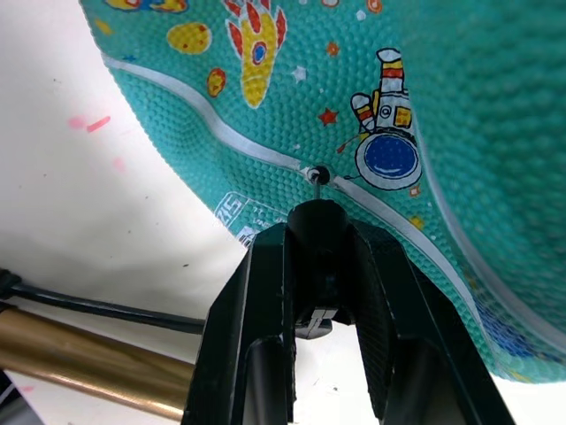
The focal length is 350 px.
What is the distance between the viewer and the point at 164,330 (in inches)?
8.28

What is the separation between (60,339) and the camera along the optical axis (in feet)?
0.592

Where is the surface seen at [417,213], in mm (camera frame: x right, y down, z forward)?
(39, 1, 100)

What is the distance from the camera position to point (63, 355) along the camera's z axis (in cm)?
17.8

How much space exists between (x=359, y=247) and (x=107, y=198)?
0.541 feet

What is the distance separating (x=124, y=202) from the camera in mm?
197

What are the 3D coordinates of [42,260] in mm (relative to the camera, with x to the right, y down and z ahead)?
(-145, 31, 207)

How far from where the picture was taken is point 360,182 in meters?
0.105

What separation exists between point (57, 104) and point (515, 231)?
21.7 centimetres

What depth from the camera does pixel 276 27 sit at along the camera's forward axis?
99 millimetres

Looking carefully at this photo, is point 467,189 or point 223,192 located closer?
point 467,189

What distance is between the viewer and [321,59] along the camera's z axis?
98 mm

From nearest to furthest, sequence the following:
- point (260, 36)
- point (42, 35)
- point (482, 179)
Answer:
point (482, 179) < point (260, 36) < point (42, 35)

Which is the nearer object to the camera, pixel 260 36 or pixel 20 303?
pixel 260 36

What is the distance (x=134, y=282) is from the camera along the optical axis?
206 millimetres

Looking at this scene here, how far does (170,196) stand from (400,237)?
0.135 m

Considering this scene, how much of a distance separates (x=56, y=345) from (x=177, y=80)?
157 millimetres

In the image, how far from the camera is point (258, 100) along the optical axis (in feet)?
0.353

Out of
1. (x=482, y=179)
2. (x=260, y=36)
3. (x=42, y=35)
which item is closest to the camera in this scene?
(x=482, y=179)

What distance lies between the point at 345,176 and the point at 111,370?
16.2cm

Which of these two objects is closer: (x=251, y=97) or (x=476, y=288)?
(x=476, y=288)

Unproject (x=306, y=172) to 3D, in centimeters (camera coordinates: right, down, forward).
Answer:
(0.8, -1.2, 11.2)

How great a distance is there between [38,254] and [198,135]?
0.159 metres
